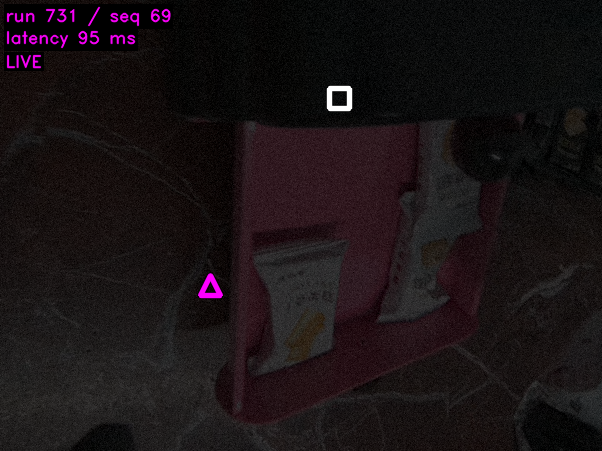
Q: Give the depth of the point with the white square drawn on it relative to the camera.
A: 13.9 cm
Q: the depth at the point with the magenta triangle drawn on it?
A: 32.6 cm
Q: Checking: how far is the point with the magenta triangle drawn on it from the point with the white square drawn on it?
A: 20.7 cm
